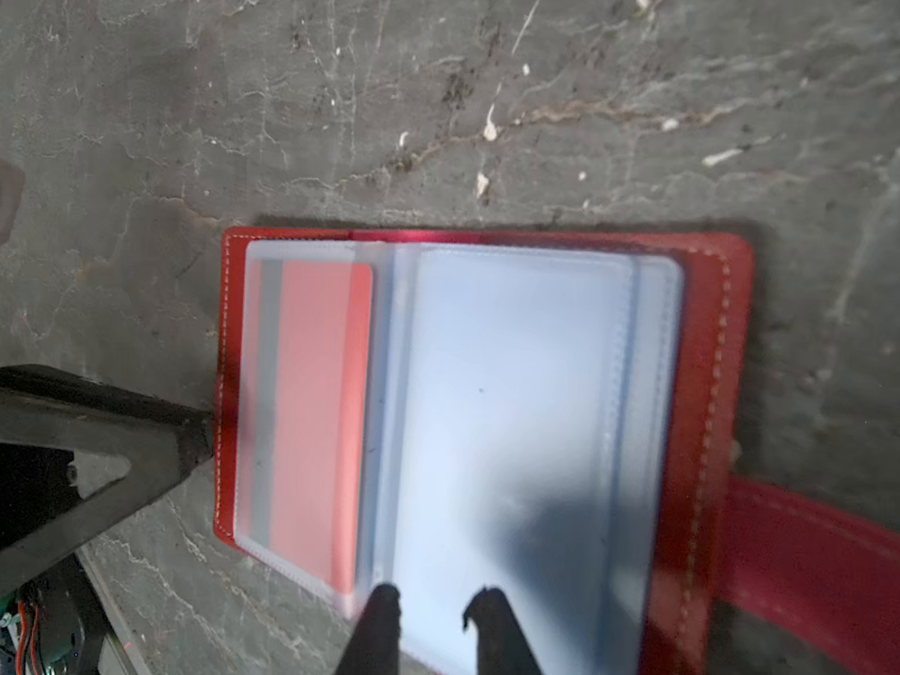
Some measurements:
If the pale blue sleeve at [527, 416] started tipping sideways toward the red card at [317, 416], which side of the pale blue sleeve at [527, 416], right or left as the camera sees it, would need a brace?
left
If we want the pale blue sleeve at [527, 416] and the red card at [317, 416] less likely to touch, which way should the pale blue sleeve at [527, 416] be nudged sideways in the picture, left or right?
right
